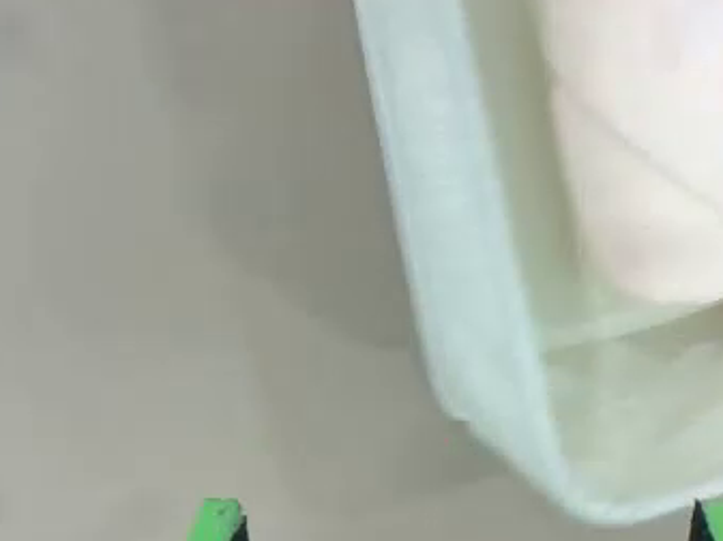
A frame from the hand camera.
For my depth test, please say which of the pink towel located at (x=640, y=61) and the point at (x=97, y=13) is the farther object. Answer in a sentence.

Comparing how far the pink towel located at (x=640, y=61) and the point at (x=97, y=13) are from the camera, the farther is the point at (x=97, y=13).

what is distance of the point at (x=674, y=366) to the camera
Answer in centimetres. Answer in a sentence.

The point at (x=674, y=366) lies at roughly 32.1 cm from the camera.

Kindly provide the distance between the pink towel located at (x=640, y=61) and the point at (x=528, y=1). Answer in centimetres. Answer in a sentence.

A string stretched from the pink towel located at (x=640, y=61) to the point at (x=528, y=1) would measure 8.2 cm.

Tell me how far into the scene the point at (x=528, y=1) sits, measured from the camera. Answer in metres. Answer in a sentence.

The distance from the camera to the point at (x=528, y=1) is 0.329 m.

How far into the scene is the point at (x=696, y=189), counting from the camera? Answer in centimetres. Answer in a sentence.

The point at (x=696, y=189) is at a depth of 27.4 cm.

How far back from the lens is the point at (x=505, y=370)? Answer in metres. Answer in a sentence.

From the lens, the point at (x=505, y=370) is about 0.238 m away.

